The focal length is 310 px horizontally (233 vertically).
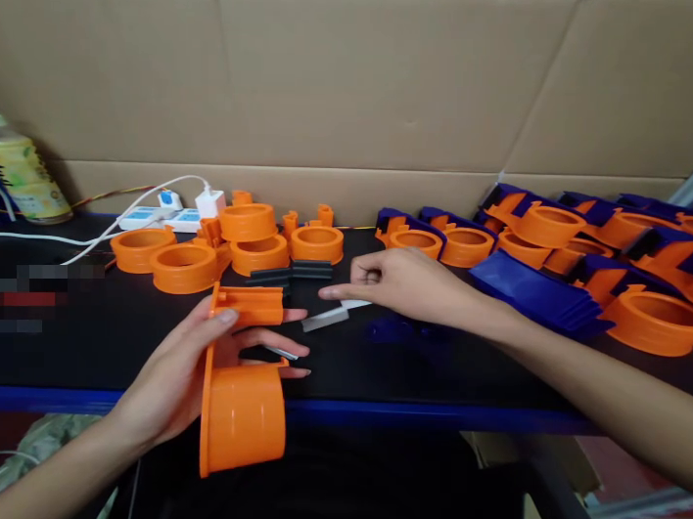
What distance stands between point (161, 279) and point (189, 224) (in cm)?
15.4

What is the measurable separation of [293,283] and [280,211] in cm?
22.1

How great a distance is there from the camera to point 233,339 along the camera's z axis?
26.9cm

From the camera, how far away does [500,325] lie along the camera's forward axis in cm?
24.2

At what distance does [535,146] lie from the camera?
18.87 inches

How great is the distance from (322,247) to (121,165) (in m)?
0.387

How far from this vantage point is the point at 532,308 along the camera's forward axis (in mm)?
368

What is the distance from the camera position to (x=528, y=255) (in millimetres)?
474

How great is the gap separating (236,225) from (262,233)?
3.6 cm

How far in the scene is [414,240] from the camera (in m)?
0.458

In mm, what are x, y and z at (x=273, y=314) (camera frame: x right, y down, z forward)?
(-61, 59, 261)

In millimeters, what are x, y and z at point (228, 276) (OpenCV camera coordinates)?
(-162, 30, 421)

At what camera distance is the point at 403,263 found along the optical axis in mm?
268

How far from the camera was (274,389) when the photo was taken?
20.8 cm

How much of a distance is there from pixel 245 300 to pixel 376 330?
0.140m

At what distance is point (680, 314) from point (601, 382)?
9.36 inches

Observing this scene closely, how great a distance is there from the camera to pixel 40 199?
43.9 centimetres

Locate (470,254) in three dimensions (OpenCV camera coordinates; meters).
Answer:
(0.178, -0.011, 0.469)
